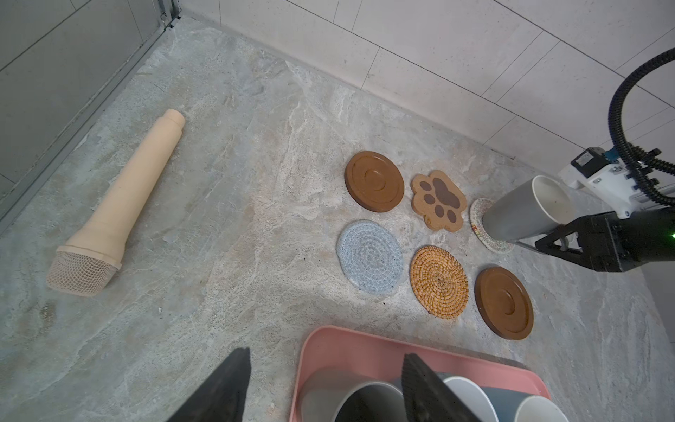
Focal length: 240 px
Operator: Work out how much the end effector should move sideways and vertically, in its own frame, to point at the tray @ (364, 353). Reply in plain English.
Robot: In the gripper's frame, pointing the fingers straight at the tray @ (364, 353) calls for a shift of 5.1 cm right and 18.8 cm down.
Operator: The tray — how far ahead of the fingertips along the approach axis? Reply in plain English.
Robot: The remaining forward travel before the fingers are even with the tray is 14.1 cm.
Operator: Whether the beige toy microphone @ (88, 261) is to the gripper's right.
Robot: no
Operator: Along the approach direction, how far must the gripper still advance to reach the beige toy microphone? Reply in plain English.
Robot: Measured along the approach axis, the fingertips are short of the beige toy microphone by 12.6 cm.
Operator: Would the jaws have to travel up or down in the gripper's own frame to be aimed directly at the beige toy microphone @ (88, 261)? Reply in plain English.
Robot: For pointing at the beige toy microphone @ (88, 261), the required vertical shift in the tool frame is down.
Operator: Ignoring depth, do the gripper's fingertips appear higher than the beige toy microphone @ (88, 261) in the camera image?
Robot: No.
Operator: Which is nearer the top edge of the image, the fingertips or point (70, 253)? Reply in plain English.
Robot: Point (70, 253) is nearer the top of the image than the fingertips.
